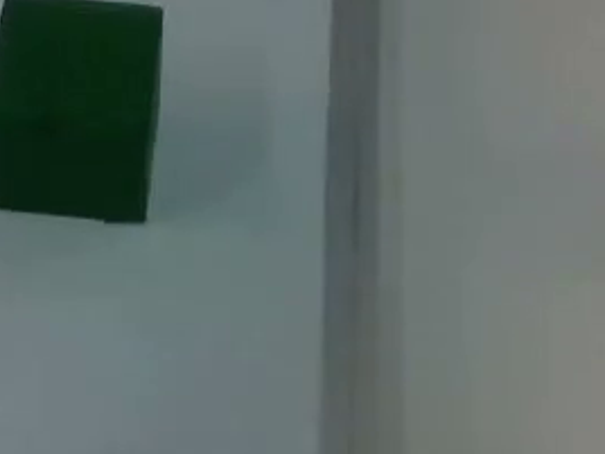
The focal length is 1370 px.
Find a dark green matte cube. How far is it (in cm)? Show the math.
Position in the image: (68, 118)
Edges: (60, 213), (81, 0)
Span in pixels = sqrt((81 - 60)**2 + (213 - 0)**2) = 214 px
Real span ~ 6.6 cm
Distance from the camera = focal length * real span / span in pixels = 1370 * 6.6 / 214 = 42.3 cm
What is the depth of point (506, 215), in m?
0.449
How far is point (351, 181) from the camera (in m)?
0.453
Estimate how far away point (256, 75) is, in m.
0.475
